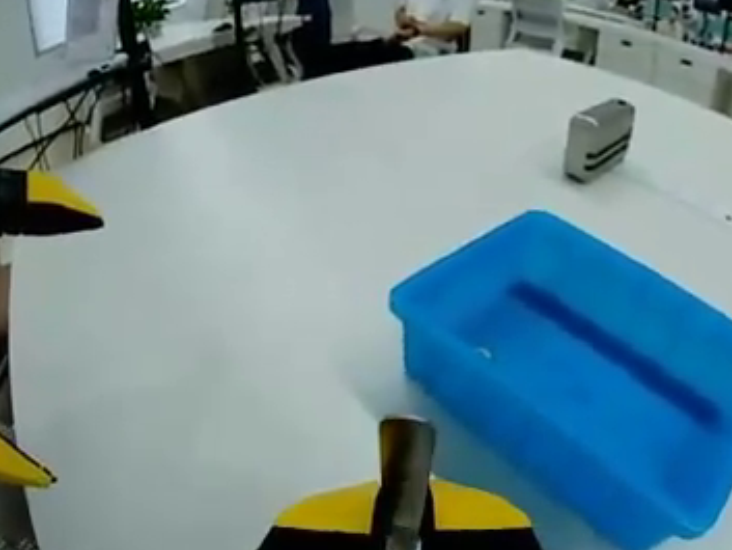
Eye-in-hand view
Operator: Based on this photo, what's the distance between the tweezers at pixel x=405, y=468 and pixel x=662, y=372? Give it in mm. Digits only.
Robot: 190
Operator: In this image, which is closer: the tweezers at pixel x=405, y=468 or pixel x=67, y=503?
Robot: tweezers at pixel x=405, y=468
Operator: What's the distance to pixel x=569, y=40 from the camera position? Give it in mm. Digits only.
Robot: 2319
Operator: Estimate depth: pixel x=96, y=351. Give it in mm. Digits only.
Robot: 244
